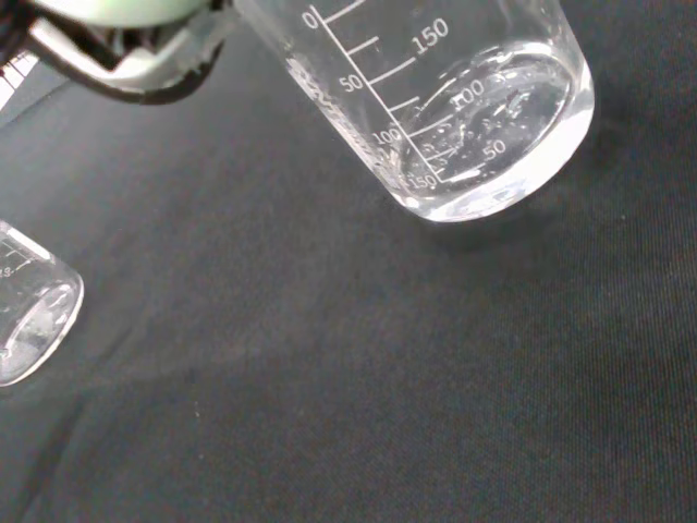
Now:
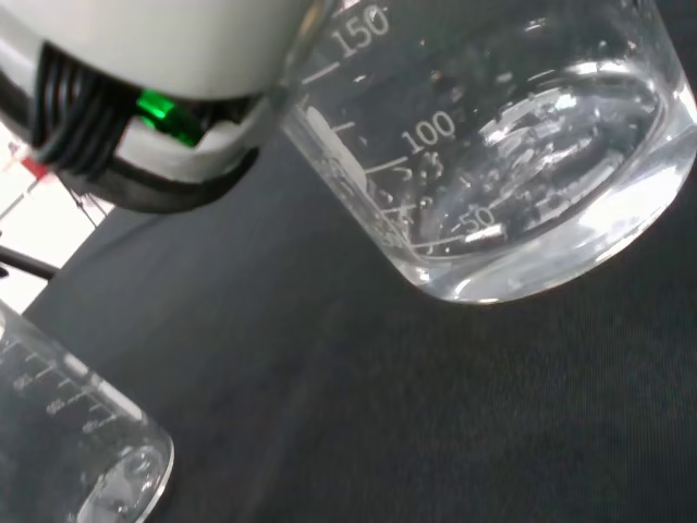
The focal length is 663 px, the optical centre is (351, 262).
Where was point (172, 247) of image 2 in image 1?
[84, 111]
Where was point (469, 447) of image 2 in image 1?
[300, 260]
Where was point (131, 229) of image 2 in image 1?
[46, 94]
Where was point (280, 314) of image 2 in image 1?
[174, 168]
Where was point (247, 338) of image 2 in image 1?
[146, 191]
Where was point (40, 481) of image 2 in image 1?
out of view
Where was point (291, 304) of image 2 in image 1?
[183, 159]
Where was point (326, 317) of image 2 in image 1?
[210, 169]
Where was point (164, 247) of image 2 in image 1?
[77, 112]
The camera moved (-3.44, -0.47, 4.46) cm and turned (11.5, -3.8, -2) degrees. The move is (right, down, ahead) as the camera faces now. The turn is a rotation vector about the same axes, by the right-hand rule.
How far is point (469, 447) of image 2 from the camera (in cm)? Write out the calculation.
Same point in image 1: (300, 260)
Lens distortion: small
With the camera's turn undone = (300, 260) rotated by (-11.5, 3.8, 2) degrees = (341, 394)
Shift in x = 341 - 469 = -128 px
Pixels from centre = 341 - 351 = -10 px
Depth = (focal length * move right - pixels from centre * move ahead) / shift = (663 * (-3.44) - (-10) * 4.46) / (-128) = (-2280.72 - (-44.6)) / (-128) = -2236.12 / (-128) = 17.5 cm
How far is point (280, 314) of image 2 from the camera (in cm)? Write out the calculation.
Same point in image 1: (174, 168)
Lens distortion: small
With the camera's turn undone = (174, 168) rotated by (-11.5, 3.8, 2) degrees = (223, 297)
Shift in x = 223 - 280 = -57 px
Pixels from centre = 223 - 351 = -128 px
Depth = (focal length * move right - pixels from centre * move ahead) / shift = (663 * (-3.44) - (-128) * 4.46) / (-57) = (-2280.72 - (-570.88)) / (-57) = -1709.84 / (-57) = 30.0 cm
